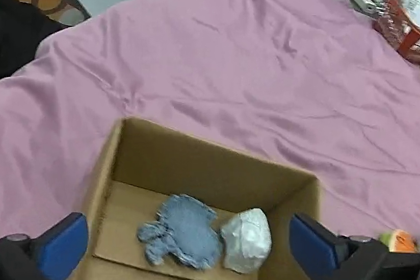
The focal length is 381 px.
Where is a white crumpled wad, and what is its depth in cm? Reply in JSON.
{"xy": [247, 240], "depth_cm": 28.3}
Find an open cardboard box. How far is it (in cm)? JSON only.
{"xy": [143, 155], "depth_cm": 28.0}
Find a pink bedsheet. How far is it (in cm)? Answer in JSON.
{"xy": [245, 74], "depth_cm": 42.3}
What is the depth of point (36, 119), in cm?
31.5
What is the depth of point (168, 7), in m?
0.444
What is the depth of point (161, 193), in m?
0.318
